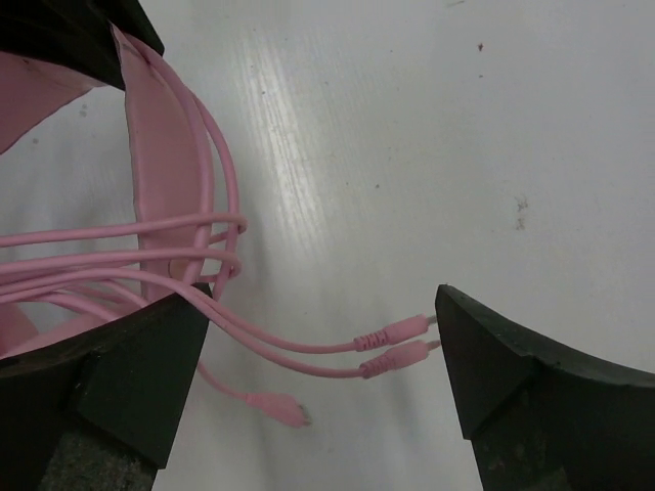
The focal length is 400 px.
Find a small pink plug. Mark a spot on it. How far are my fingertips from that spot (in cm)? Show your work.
Where the fingertips would meet: pixel (320, 294), depth ≈ 14.9 cm
Small pink plug: pixel (282, 408), depth ≈ 29.2 cm
Forward = object depth - fingertip depth = 29.2 - 14.9 = 14.3 cm
Right of the fingertips ≈ -3.3 cm
Down from the fingertips ≈ 10.2 cm
Straight-line distance = √(forward² + right² + down²) = √(14.3² + (-3.3)² + 10.2²) = 17.9 cm
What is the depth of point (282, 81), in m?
0.303
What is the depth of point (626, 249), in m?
0.317
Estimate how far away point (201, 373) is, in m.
0.284
